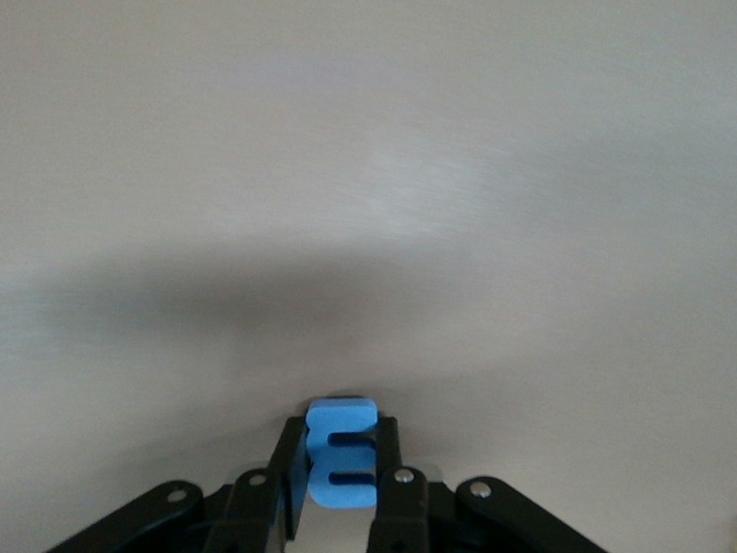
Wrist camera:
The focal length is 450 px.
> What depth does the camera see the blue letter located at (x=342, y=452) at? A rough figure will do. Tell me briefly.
The estimated depth of the blue letter located at (x=342, y=452) from the camera is 6 inches.
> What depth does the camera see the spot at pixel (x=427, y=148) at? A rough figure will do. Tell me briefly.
The estimated depth of the spot at pixel (x=427, y=148) from the camera is 6 inches.
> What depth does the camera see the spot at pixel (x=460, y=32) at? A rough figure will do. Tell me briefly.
The estimated depth of the spot at pixel (x=460, y=32) from the camera is 6 inches.
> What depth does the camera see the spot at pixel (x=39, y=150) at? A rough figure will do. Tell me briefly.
The estimated depth of the spot at pixel (x=39, y=150) from the camera is 6 inches.
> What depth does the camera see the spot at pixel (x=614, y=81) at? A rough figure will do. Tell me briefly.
The estimated depth of the spot at pixel (x=614, y=81) from the camera is 6 inches.
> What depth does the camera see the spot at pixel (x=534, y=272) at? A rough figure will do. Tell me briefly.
The estimated depth of the spot at pixel (x=534, y=272) from the camera is 6 inches.
